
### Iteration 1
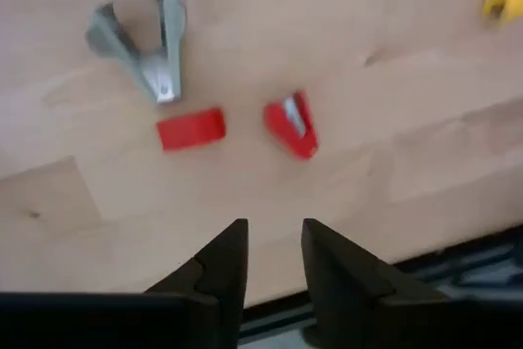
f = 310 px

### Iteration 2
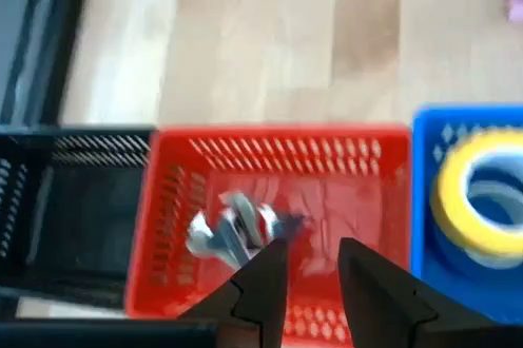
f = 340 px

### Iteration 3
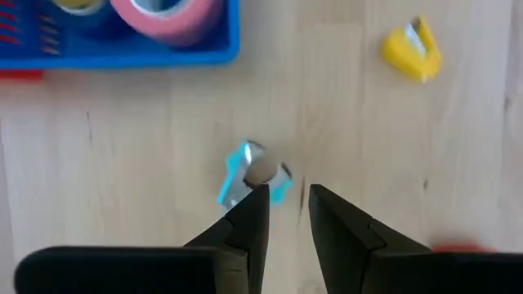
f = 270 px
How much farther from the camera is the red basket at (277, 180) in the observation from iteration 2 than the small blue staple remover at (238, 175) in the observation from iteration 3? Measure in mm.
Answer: 43 mm
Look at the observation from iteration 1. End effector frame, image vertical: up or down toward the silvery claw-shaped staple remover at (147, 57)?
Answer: up
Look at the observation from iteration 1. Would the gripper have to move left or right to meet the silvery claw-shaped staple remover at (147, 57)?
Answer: left
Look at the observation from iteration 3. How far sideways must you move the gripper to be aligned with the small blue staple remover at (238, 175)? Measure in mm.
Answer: left: 30 mm
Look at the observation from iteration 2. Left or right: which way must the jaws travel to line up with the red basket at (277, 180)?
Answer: left
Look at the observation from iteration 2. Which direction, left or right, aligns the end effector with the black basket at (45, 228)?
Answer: left
